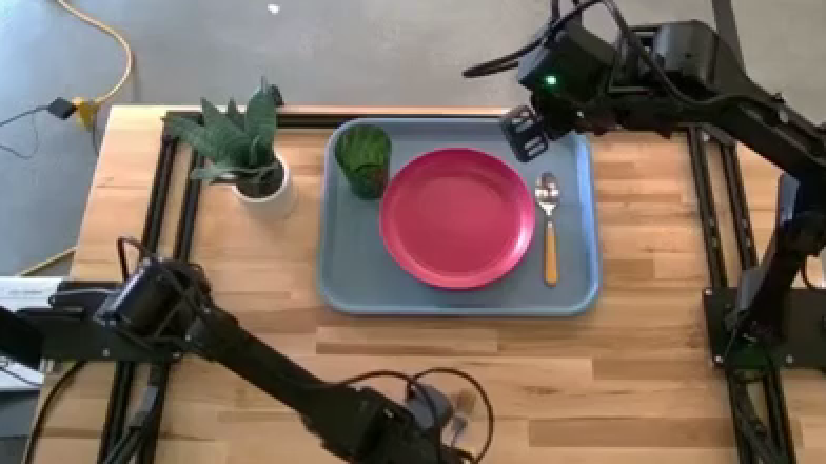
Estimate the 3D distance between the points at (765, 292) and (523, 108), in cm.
42.7
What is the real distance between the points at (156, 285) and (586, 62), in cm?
47.2
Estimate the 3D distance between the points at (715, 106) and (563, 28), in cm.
14.5
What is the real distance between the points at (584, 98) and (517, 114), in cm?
10.8
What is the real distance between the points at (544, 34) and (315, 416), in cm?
44.5
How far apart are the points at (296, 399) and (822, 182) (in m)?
0.558
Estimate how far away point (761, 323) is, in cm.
90.5
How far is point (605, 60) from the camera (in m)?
0.584
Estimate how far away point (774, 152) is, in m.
0.617
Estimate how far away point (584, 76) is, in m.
0.592
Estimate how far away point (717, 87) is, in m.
0.552
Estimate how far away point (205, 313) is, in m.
0.666
